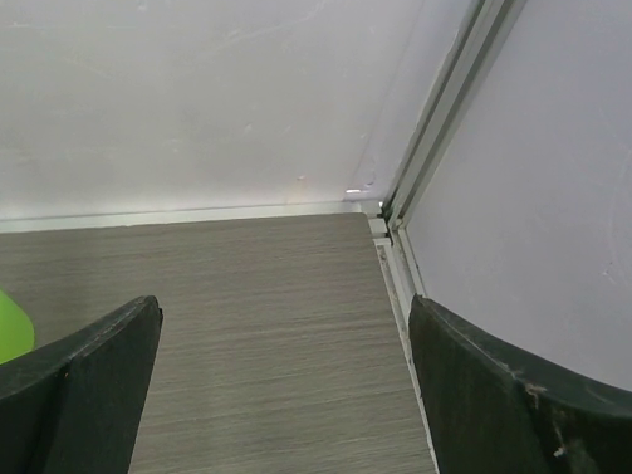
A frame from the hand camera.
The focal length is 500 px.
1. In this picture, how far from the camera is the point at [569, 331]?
37.9 centimetres.
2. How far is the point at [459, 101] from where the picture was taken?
49.6 centimetres.
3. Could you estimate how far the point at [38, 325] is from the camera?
47.8 centimetres.
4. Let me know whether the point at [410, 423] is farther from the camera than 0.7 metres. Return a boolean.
False
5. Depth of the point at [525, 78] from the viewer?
41.3 centimetres.
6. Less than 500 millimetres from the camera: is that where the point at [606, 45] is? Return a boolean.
True
